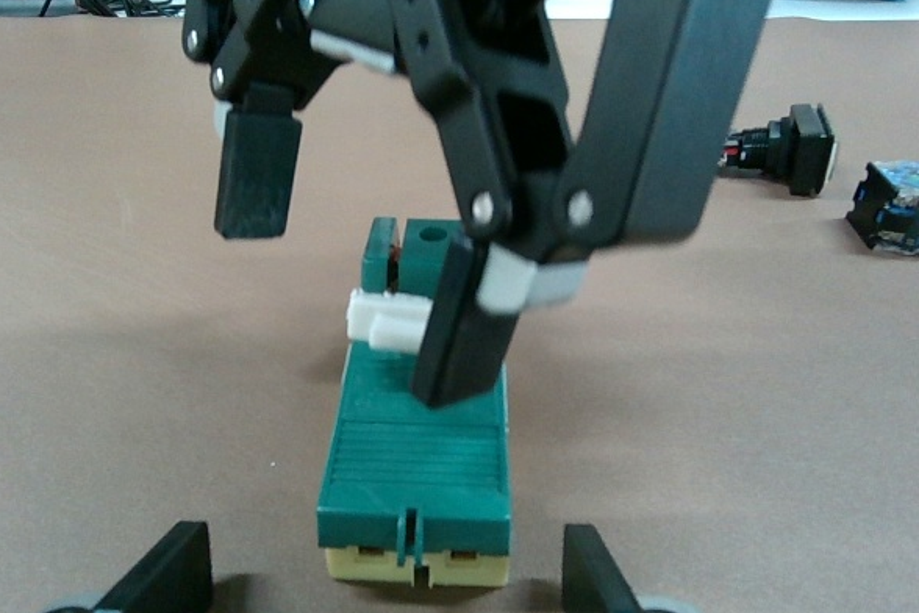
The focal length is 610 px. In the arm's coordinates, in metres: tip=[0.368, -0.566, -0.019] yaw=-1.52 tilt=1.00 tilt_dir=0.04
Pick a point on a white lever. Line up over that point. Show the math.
White lever: pixel (388, 318)
Spot straight below the gripper: (385, 559)
Gap right in the image ~ 0.001 m
Gap up in the image ~ 0.036 m
Image right, in the arm's axes = (cos(yaw), sin(yaw)) = (cos(-1.52), sin(-1.52)) = (0.051, -0.999)
Image up, in the arm's axes = (-sin(yaw), cos(yaw)) = (0.999, 0.051)
Move = gap right * image right + gap up * image up = 0.001 * (0.051, -0.999) + 0.036 * (0.999, 0.051) = (0.036, 0.001) m
Goal = tip + move = (0.368, -0.566) + (0.036, 0.001) = (0.404, -0.565) m
Length of the move = sqrt(0.036**2 + 0.001**2) = 0.036 m
Lined up before moving (within 0.02 m)? 0.036 >= 0.02, so no
